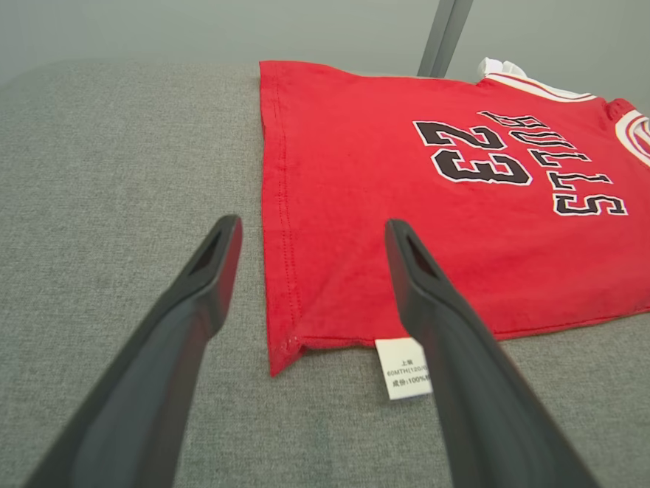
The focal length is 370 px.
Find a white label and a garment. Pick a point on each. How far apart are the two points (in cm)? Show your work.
White label: pixel (403, 368), depth ≈ 17.1 cm
Garment: pixel (458, 200), depth ≈ 26.4 cm
Gap in the image plane ≈ 10.6 cm
Depth gap = 26.4 − 17.1 = 9.3 cm
Distance = √(gap in the image plane² + depth gap²) = √(10.6² + 9.3²) = 14.1 cm
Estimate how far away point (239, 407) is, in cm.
16.5
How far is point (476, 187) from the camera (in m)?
0.277
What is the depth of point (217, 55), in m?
0.663
